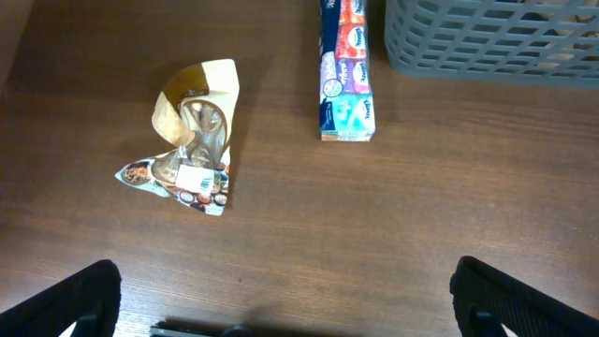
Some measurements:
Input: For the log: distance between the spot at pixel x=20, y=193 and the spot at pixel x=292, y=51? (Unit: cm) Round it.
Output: 48
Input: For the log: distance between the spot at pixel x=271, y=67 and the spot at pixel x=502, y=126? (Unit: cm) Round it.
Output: 36
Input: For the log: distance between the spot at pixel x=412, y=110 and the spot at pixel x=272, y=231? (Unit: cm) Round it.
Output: 27
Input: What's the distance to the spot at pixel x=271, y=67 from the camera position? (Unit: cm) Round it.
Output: 49
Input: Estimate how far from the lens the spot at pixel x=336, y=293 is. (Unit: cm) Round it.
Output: 41
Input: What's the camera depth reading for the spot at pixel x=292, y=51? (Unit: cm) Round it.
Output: 49
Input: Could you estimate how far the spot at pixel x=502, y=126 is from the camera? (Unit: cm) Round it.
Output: 44
